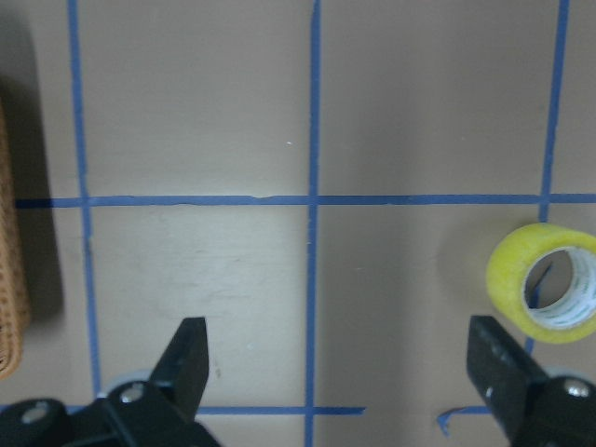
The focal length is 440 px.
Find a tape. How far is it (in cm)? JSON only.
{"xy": [568, 320], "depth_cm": 43.3}
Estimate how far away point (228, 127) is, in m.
0.44
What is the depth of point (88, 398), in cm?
48.8
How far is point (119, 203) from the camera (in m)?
0.45
